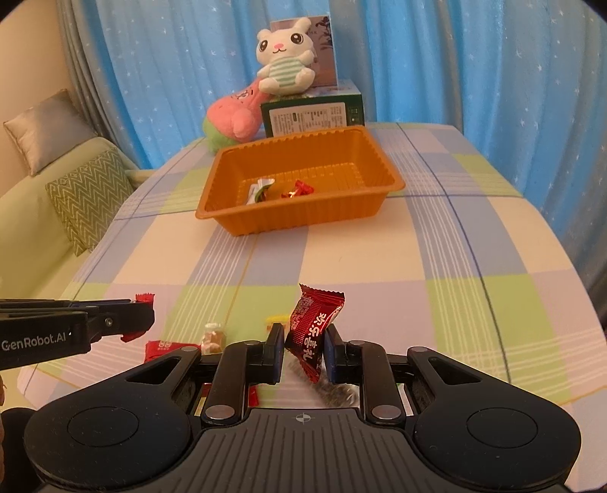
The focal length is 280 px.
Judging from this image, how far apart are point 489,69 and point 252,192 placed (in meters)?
0.762

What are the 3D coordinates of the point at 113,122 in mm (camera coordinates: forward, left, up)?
(1119, 1008, 744)

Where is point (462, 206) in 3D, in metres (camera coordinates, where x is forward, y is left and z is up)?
(0.386, -0.247, 0.087)

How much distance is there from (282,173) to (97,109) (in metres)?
1.379

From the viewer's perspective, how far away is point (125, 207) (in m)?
0.539

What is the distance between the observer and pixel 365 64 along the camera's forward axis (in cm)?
62.2

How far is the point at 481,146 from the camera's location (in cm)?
72.6

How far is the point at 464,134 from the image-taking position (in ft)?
2.289

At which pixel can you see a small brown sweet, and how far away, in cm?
[214,334], 27.6 cm

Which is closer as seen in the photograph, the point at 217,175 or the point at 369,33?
the point at 217,175

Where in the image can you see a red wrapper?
(167,348)

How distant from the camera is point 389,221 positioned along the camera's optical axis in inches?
15.16

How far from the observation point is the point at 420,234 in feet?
1.175

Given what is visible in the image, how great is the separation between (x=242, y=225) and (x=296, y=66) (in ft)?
1.183

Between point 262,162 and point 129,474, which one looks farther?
point 262,162

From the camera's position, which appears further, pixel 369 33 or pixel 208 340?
pixel 369 33

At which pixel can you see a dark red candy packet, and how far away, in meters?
(314, 332), 0.135 meters

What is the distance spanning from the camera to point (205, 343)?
10.65 inches

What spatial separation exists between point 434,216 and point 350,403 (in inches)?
11.63

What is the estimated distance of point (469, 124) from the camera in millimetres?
676
